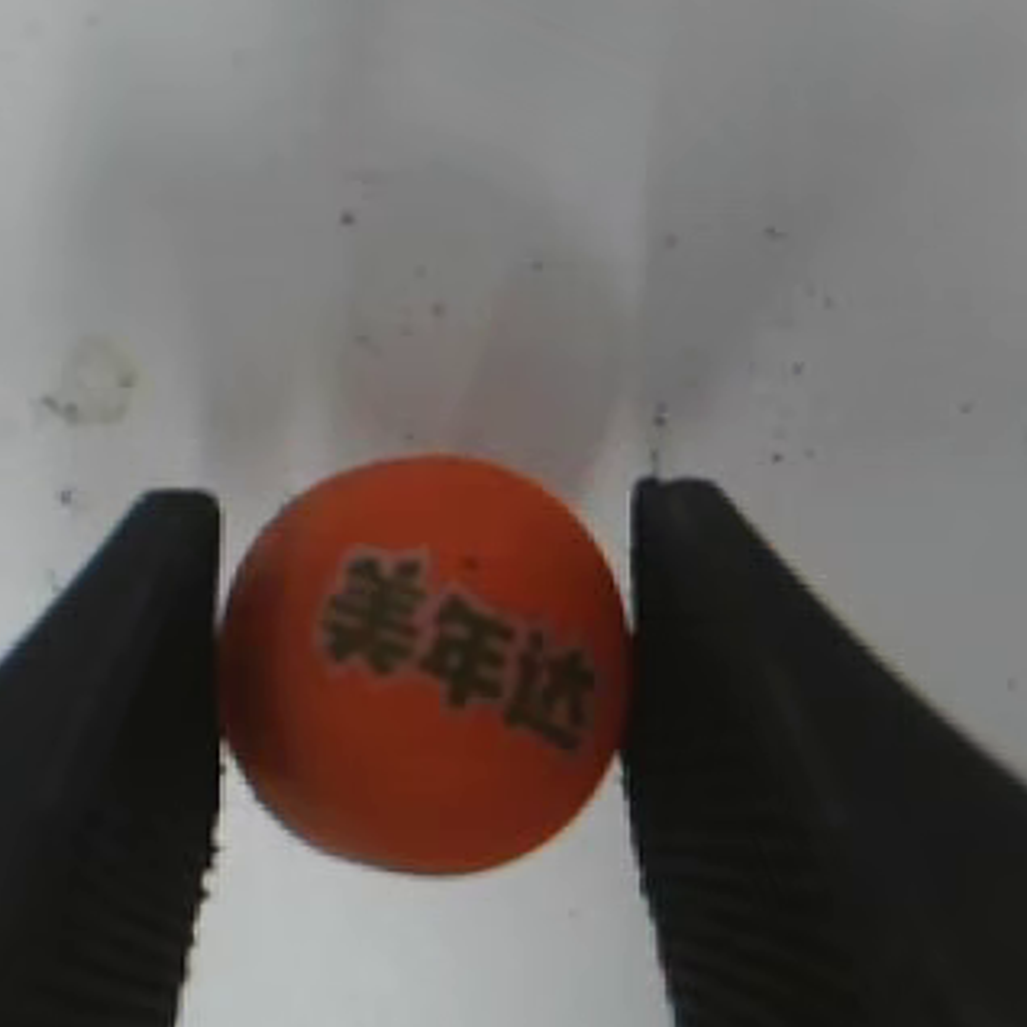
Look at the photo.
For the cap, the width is 2.8 centimeters.
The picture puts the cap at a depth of 10.4 centimeters.
